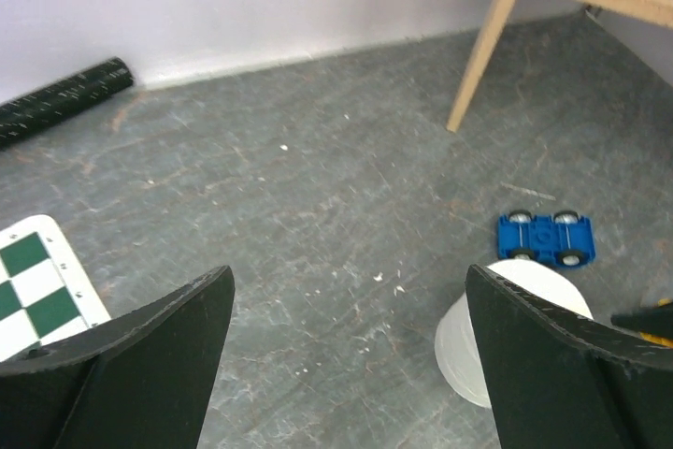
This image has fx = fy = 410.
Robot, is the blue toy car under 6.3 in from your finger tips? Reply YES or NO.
NO

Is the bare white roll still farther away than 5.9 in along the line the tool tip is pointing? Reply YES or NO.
NO

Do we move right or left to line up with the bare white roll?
right

